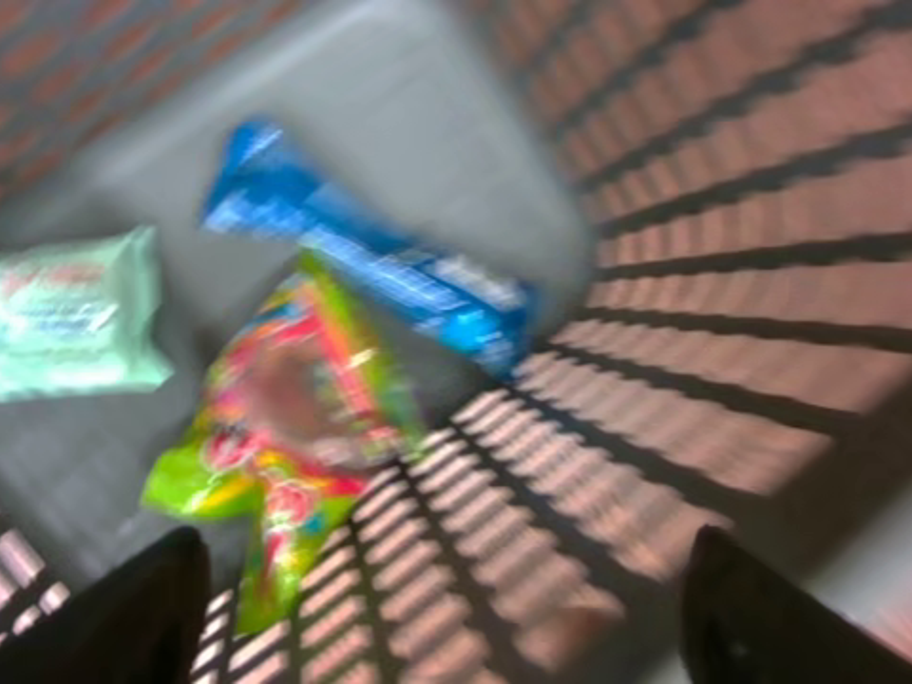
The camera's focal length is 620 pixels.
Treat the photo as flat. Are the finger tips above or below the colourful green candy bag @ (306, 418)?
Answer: The finger tips appear below the colourful green candy bag @ (306, 418) in the photo.
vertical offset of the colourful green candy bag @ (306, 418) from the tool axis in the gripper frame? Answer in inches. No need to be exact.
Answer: The up/down move of the end effector in its own frame that lines it up with the colourful green candy bag @ (306, 418) is 4in down.
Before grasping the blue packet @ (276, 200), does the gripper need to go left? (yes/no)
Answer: yes
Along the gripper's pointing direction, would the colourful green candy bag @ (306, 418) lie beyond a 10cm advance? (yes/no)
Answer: yes
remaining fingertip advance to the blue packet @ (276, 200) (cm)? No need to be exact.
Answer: Still 26cm.
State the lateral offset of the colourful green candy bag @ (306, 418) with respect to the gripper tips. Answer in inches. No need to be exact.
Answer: Roughly 3in left for the colourful green candy bag @ (306, 418).
